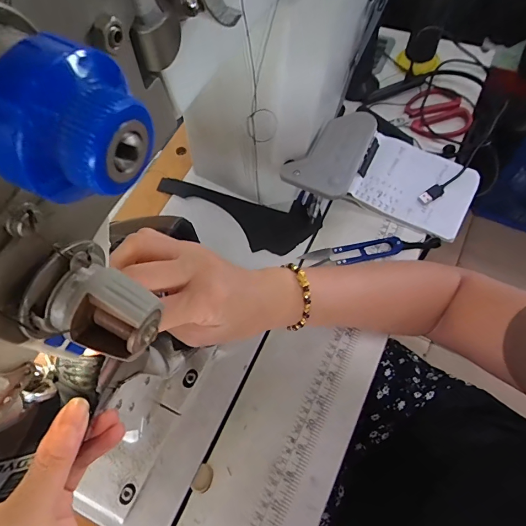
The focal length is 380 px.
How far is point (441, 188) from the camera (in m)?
0.46
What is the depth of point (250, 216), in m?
0.46
